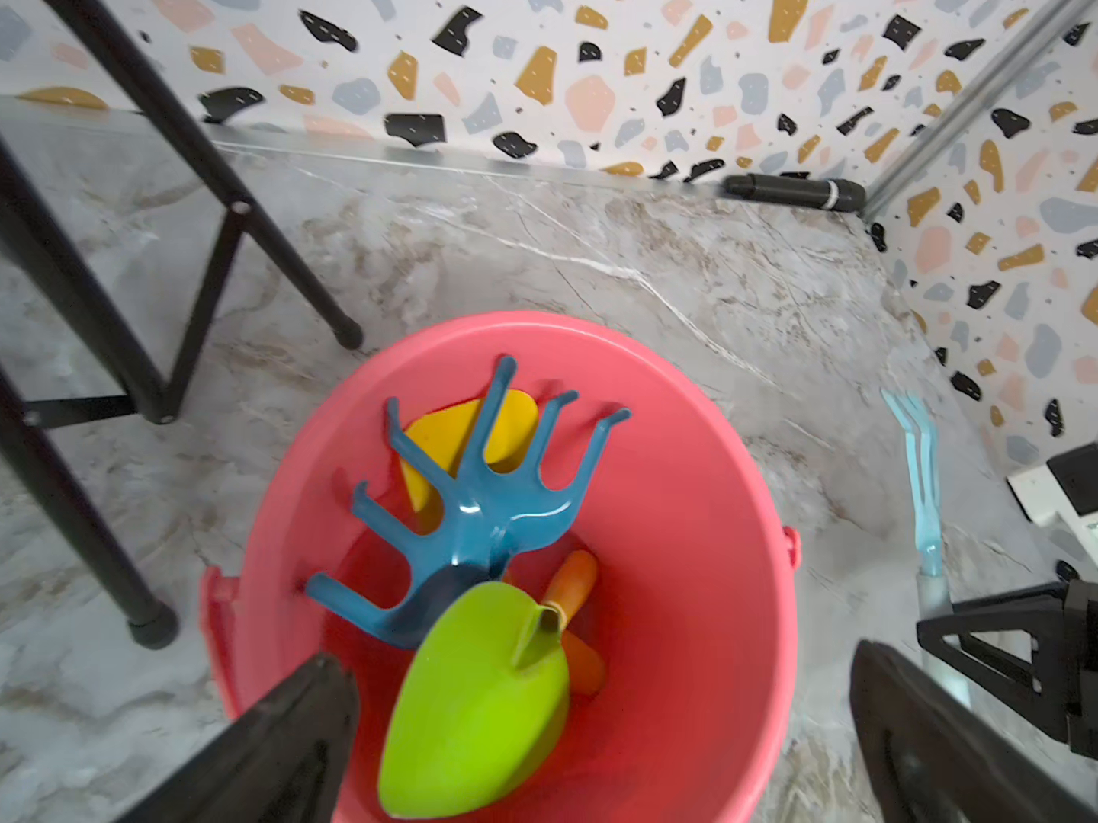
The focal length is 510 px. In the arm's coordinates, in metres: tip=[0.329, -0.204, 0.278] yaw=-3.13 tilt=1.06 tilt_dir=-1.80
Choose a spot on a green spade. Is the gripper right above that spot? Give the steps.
Green spade: pixel (474, 708)
Spot straight below the gripper: (473, 697)
Gap right in the picture: about 0.001 m
Gap up in the picture: about -0.003 m
Picture right, in the arm's axes = (cos(yaw), sin(yaw)) = (cos(-3.13), sin(-3.13)) = (-1.000, -0.012)
Picture up, in the arm's axes = (-sin(yaw), cos(yaw)) = (0.012, -1.000)
Move = gap right * picture right + gap up * picture up = 0.001 * (-1.000, -0.012) + (-0.003) * (0.012, -1.000) = (-0.001, 0.003) m
Target = tip + move = (0.329, -0.204) + (-0.001, 0.003) = (0.328, -0.201) m
Distance to move = sqrt((-0.001)^2 + 0.003^2) = 0.003 m
Lined up (within 0.02 m)? 0.003 < 0.02, so yes
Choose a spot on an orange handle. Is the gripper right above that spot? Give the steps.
Orange handle: pixel (571, 582)
Spot straight below the gripper: (473, 697)
Gap right in the picture: about 0.068 m
Gap up in the picture: about 0.059 m
Picture right, in the arm's axes = (cos(yaw), sin(yaw)) = (cos(-3.13), sin(-3.13)) = (-1.000, -0.012)
Picture up, in the arm's axes = (-sin(yaw), cos(yaw)) = (0.012, -1.000)
Move = gap right * picture right + gap up * picture up = 0.068 * (-1.000, -0.012) + 0.059 * (0.012, -1.000) = (-0.067, -0.060) m
Target = tip + move = (0.329, -0.204) + (-0.067, -0.060) = (0.262, -0.264) m
Distance to move = sqrt((-0.067)^2 + (-0.060)^2) = 0.090 m
Lined up (within 0.02 m)? 0.090 >= 0.02, so no
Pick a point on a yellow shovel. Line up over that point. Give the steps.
Yellow shovel: pixel (510, 422)
Spot straight below the gripper: (473, 697)
Gap right in the picture: about 0.006 m
Gap up in the picture: about 0.117 m
Picture right, in the arm's axes = (cos(yaw), sin(yaw)) = (cos(-3.13), sin(-3.13)) = (-1.000, -0.012)
Picture up, in the arm's axes = (-sin(yaw), cos(yaw)) = (0.012, -1.000)
Move = gap right * picture right + gap up * picture up = 0.006 * (-1.000, -0.012) + 0.117 * (0.012, -1.000) = (-0.005, -0.117) m
Target = tip + move = (0.329, -0.204) + (-0.005, -0.117) = (0.324, -0.321) m
Distance to move = sqrt((-0.005)^2 + (-0.117)^2) = 0.117 m
Lined up to begin with (within 0.02 m)? 0.117 >= 0.02, so no
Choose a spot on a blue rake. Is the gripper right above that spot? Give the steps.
Blue rake: pixel (483, 494)
Spot straight below the gripper: (473, 697)
Gap right in the picture: about -0.001 m
Gap up in the picture: about 0.084 m
Picture right, in the arm's axes = (cos(yaw), sin(yaw)) = (cos(-3.13), sin(-3.13)) = (-1.000, -0.012)
Picture up, in the arm's axes = (-sin(yaw), cos(yaw)) = (0.012, -1.000)
Move = gap right * picture right + gap up * picture up = -0.001 * (-1.000, -0.012) + 0.084 * (0.012, -1.000) = (0.002, -0.084) m
Target = tip + move = (0.329, -0.204) + (0.002, -0.084) = (0.331, -0.288) m
Distance to move = sqrt(0.002^2 + (-0.084)^2) = 0.084 m
Lined up (within 0.02 m)? 0.084 >= 0.02, so no
